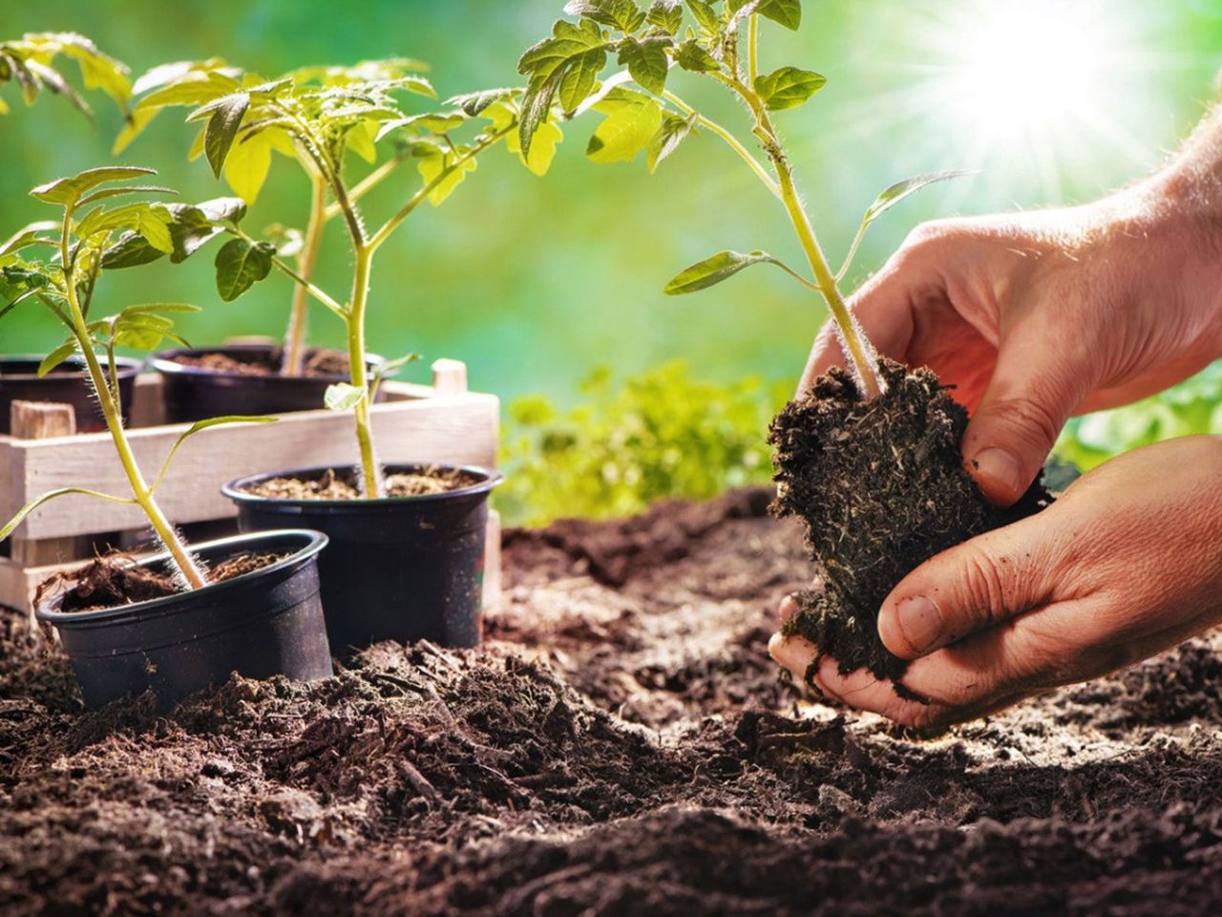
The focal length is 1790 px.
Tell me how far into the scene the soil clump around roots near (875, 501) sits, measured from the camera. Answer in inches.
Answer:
24.0
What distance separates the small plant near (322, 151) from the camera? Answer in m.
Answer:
0.668
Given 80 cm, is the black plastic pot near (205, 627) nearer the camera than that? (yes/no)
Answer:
Yes.
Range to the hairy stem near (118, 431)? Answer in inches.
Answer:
23.9
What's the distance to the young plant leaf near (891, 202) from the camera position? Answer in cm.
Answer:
59.4
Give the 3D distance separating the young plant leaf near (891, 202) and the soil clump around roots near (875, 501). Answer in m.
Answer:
0.101
